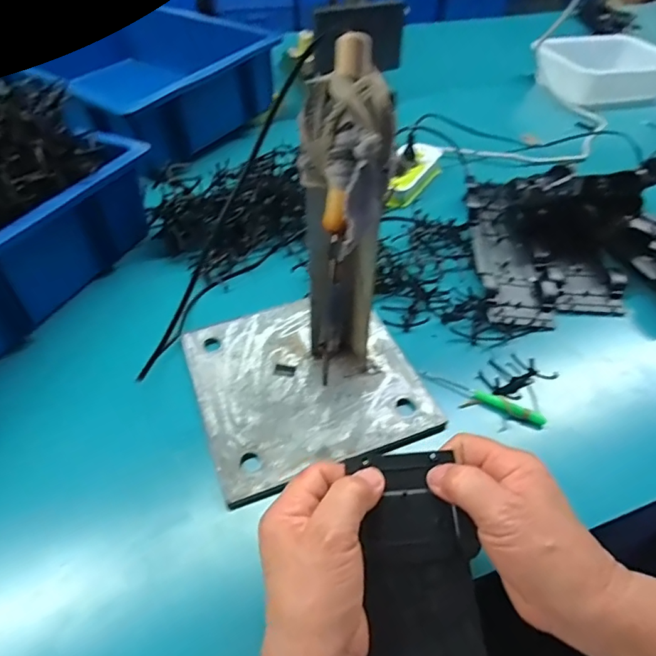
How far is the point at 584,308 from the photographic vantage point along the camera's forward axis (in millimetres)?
524

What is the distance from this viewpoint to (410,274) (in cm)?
55.1

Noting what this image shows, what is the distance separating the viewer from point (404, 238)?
589 millimetres

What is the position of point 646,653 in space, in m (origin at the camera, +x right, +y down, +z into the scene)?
(0.162, 0.165, 0.247)

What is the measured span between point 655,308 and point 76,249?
0.62 metres

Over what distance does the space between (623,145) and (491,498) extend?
667 mm

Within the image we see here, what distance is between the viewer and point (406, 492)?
306 mm

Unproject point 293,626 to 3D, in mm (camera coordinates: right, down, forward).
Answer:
(-17, 151, 247)

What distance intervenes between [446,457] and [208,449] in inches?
8.10

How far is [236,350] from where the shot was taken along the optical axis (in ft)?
1.58

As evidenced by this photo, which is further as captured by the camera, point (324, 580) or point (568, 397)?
point (568, 397)

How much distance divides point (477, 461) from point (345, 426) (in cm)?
14.0

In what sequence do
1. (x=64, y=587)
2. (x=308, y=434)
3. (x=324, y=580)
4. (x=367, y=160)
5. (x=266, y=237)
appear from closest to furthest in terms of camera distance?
(x=324, y=580) → (x=367, y=160) → (x=64, y=587) → (x=308, y=434) → (x=266, y=237)

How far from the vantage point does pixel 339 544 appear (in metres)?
0.26

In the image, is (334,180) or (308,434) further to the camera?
(308,434)

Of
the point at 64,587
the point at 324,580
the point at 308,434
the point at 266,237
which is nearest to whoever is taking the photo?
the point at 324,580

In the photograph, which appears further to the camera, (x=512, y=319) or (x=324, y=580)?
(x=512, y=319)

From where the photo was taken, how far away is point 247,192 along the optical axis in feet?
1.92

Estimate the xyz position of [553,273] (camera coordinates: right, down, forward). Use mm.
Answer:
(251, -61, 542)

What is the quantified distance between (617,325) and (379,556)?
38.4 centimetres

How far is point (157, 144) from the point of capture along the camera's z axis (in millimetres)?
691

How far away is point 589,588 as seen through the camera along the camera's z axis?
24.5 cm

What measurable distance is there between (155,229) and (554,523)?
52.7cm
